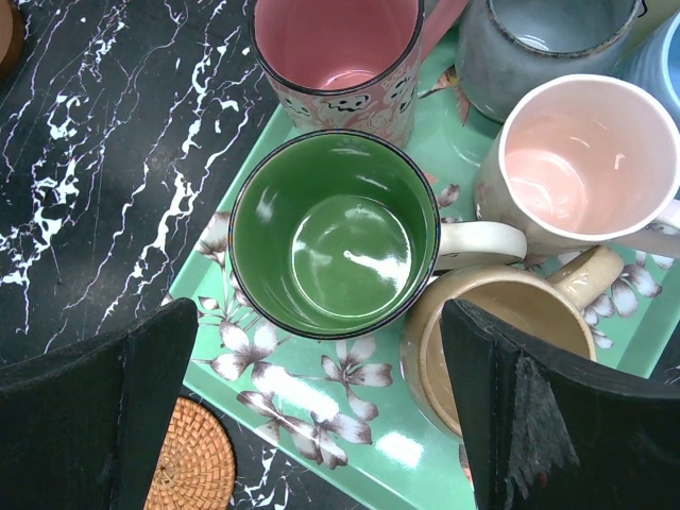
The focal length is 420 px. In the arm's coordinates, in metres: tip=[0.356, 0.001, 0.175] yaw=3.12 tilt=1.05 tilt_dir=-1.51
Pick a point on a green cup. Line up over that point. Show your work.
Green cup: pixel (338, 238)
Spot straight below the gripper: (352, 316)
Gap right in the picture ~ -0.009 m
Gap up in the picture ~ 0.055 m
Picture right, in the arm's axes = (cos(yaw), sin(yaw)) = (cos(3.12), sin(3.12)) = (-1.000, 0.022)
Picture up, in the arm's axes = (-sin(yaw), cos(yaw)) = (-0.022, -1.000)
Move = gap right * picture right + gap up * picture up = -0.009 * (-1.000, 0.022) + 0.055 * (-0.022, -1.000) = (0.008, -0.055) m
Goal = tip + move = (0.356, 0.001) + (0.008, -0.055) = (0.364, -0.054) m
Length of the move = sqrt(0.008**2 + (-0.055)**2) = 0.056 m
Lined up before the move (within 0.02 m)? 0.056 >= 0.02, so no
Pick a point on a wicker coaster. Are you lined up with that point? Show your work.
Wicker coaster: pixel (194, 475)
Spot straight below the gripper: (352, 316)
Gap right in the picture ~ -0.117 m
Gap up in the picture ~ -0.114 m
Picture right, in the arm's axes = (cos(yaw), sin(yaw)) = (cos(3.12), sin(3.12)) = (-1.000, 0.022)
Picture up, in the arm's axes = (-sin(yaw), cos(yaw)) = (-0.022, -1.000)
Move = gap right * picture right + gap up * picture up = -0.117 * (-1.000, 0.022) + (-0.114) * (-0.022, -1.000) = (0.120, 0.111) m
Goal = tip + move = (0.356, 0.001) + (0.120, 0.111) = (0.476, 0.112) m
Length of the move = sqrt(0.120**2 + 0.111**2) = 0.163 m
Lined up (within 0.02 m)? 0.163 >= 0.02, so no
